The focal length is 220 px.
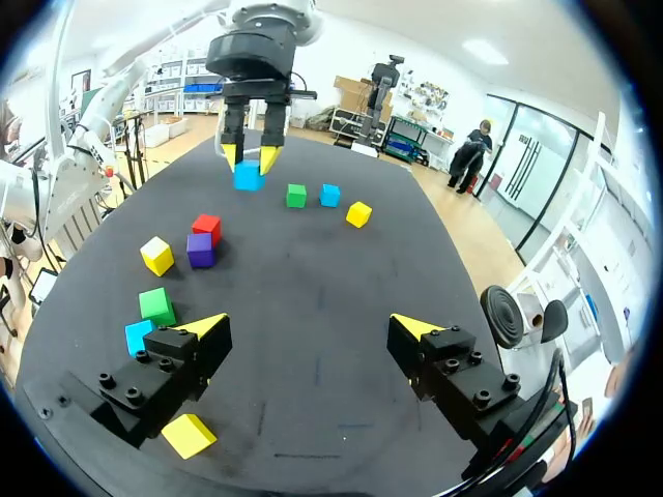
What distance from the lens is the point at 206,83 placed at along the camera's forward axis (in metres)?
3.214

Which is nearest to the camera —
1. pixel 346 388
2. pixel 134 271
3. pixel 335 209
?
pixel 346 388

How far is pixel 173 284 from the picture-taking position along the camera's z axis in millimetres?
214

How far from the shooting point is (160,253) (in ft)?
0.667

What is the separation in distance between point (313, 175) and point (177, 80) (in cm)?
506.7

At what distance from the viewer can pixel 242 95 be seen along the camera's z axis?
19.7 cm

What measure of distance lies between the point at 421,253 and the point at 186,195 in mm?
440

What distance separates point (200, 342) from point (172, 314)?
0.499 ft

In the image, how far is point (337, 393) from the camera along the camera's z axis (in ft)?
0.566

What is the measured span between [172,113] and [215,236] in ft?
16.661

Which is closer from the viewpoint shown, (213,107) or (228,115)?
(228,115)

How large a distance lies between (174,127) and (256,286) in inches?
132.02

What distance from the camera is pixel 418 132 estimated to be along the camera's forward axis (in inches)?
147.58

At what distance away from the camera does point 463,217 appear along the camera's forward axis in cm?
255.5

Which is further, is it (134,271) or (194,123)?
(194,123)

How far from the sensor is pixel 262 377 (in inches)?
6.72

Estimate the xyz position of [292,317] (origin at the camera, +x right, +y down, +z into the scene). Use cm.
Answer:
(-2.6, 8.4, 22.8)

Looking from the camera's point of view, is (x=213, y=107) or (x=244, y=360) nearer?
(x=244, y=360)

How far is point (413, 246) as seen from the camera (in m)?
0.380

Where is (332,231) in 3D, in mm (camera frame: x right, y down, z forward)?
(25, -15, 356)

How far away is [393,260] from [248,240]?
22.5cm

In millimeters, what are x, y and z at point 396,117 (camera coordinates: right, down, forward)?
(1503, -2328, 3477)

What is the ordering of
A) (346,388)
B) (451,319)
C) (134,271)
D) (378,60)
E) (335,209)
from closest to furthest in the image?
1. (346,388)
2. (134,271)
3. (451,319)
4. (335,209)
5. (378,60)
